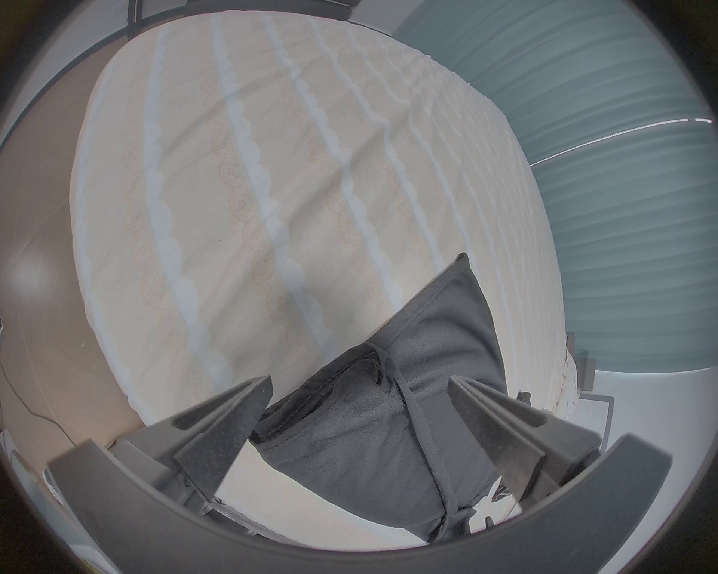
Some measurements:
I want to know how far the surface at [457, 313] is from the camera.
210 mm
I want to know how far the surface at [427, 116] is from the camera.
247 mm
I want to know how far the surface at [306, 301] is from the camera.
140 mm
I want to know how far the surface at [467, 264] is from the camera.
224 mm
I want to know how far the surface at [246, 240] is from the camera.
120 mm
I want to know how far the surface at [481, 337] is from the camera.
233 mm
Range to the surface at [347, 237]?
161 mm
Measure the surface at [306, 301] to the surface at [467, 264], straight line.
197 mm
